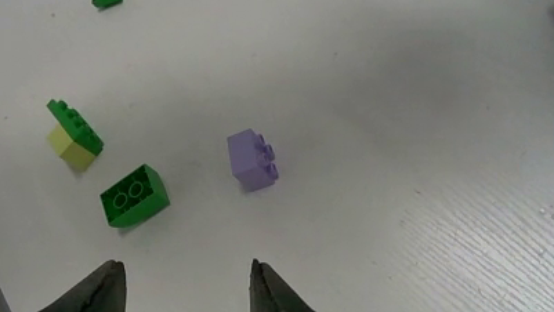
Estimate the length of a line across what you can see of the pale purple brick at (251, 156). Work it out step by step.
Actual size ≈ 4.3 cm
Opposite edges: (245, 130), (259, 189)
Apparent size = √((259 - 245)² + (189 - 130)²) = 61 px
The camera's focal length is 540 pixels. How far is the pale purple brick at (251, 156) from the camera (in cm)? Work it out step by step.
Distance = focal length · actual size / apparent size = 540 · 4.3 / 61 = 38.1 cm
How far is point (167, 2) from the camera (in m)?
0.518
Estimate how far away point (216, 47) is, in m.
0.467
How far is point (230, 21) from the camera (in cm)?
46.9
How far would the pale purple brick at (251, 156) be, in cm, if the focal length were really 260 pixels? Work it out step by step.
Distance = focal length · actual size / apparent size = 260 · 4.3 / 61 = 18.3 cm
